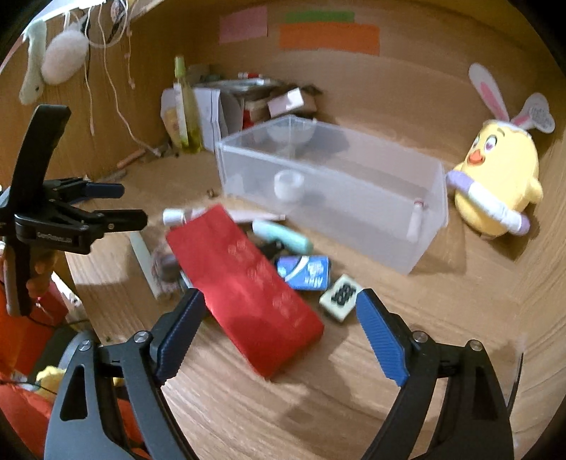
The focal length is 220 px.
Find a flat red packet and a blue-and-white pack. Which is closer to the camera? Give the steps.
Flat red packet: pixel (244, 293), depth ≈ 14.1 cm
Blue-and-white pack: pixel (304, 272), depth ≈ 17.7 cm
Compare the depths: 14.1 < 17.7
Closer: flat red packet
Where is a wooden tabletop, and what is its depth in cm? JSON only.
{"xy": [353, 407], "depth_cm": 11.0}
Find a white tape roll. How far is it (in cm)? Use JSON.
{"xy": [288, 184], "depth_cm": 22.0}
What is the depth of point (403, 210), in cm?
15.6
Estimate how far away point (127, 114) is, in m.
0.357
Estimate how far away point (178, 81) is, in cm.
31.1
